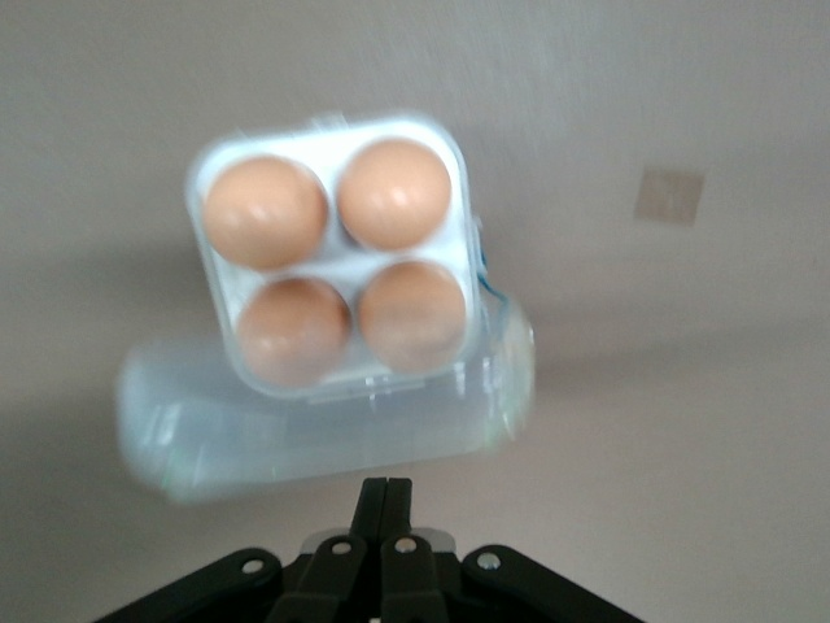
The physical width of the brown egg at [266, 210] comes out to 4.5 centimeters.
